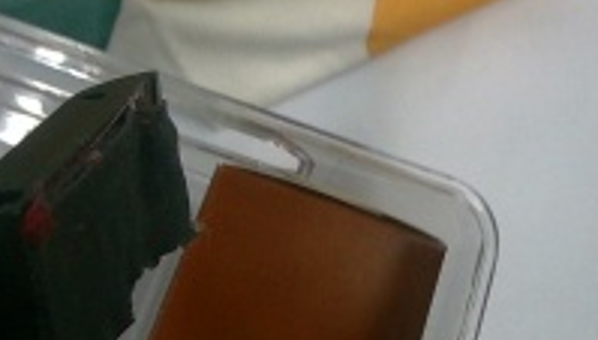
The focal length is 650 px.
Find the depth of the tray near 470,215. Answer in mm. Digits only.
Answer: 194
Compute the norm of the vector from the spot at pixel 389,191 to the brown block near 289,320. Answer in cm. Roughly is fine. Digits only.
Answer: 8
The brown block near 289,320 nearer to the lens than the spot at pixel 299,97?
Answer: yes
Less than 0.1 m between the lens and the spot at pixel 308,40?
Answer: no
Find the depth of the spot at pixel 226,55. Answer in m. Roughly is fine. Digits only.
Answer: 0.18
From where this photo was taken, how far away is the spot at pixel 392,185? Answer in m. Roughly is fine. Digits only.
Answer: 0.19
